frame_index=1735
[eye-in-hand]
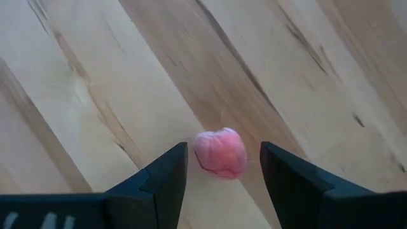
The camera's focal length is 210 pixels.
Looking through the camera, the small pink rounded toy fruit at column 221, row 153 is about 11.6 cm away.
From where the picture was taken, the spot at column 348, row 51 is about 12.3 cm away.
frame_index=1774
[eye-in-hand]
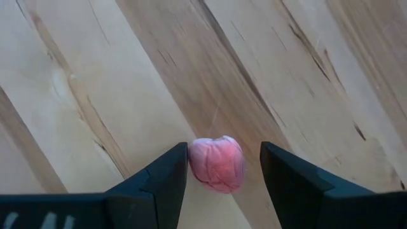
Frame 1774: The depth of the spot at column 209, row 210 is 12.3 cm.
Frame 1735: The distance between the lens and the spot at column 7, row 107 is 14.0 cm.
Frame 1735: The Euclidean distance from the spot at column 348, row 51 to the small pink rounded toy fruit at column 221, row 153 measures 9.7 cm.
